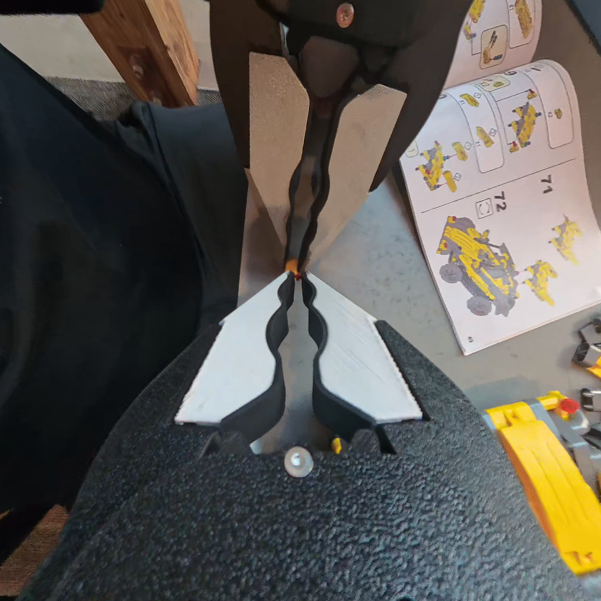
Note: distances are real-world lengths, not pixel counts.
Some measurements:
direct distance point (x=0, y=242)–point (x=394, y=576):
7 in
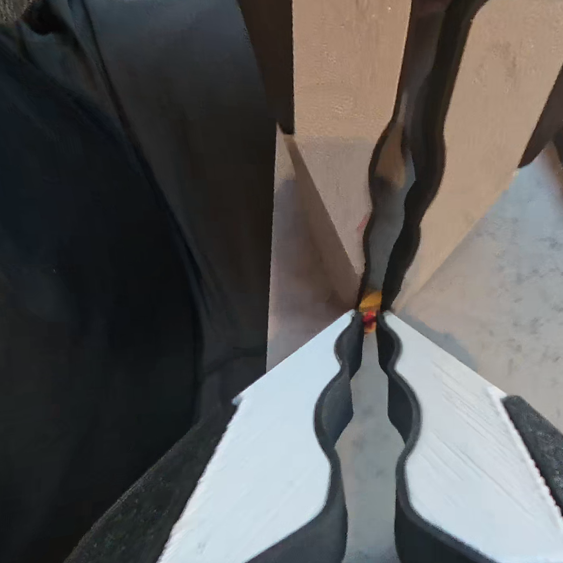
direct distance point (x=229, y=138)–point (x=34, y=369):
7 in
